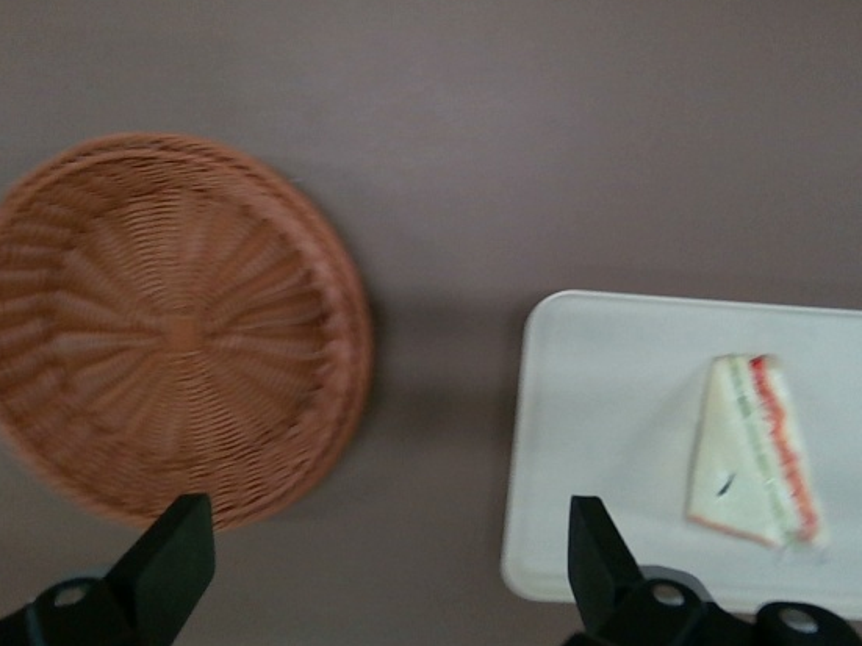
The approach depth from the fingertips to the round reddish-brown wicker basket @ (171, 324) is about 12.3 inches.
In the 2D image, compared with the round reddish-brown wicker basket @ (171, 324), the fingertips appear lower.
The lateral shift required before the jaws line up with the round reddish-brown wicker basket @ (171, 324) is 7.7 inches left.
